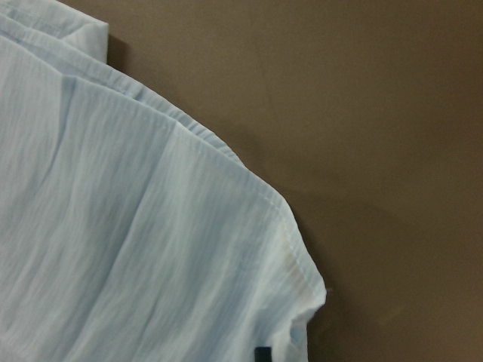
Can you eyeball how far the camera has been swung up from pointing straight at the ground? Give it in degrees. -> 12
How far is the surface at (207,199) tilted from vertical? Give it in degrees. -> 88
